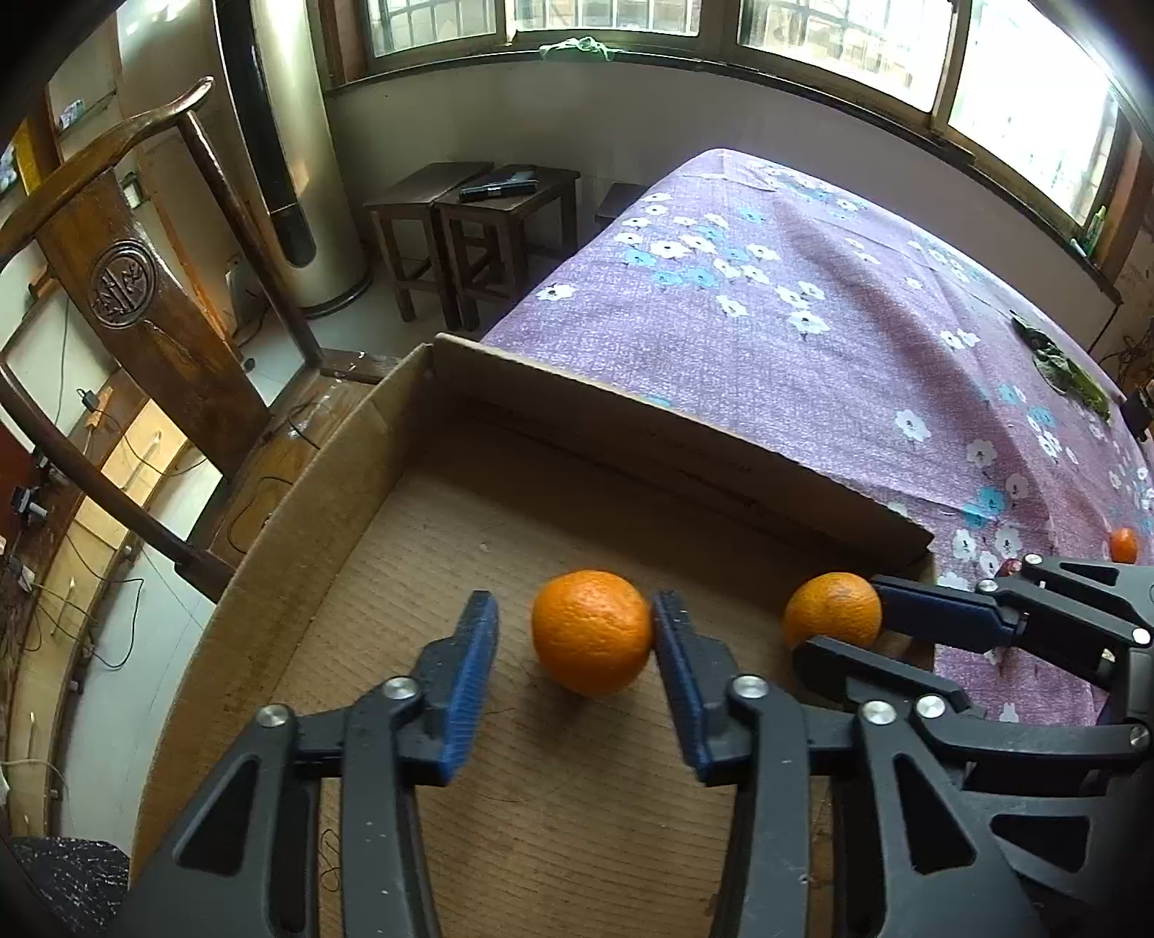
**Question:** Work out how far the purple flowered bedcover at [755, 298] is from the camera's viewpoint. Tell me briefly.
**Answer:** It's about 248 mm away.

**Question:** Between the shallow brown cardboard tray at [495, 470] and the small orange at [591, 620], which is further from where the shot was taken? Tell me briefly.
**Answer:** The shallow brown cardboard tray.

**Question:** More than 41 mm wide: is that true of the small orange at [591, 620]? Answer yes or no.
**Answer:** No

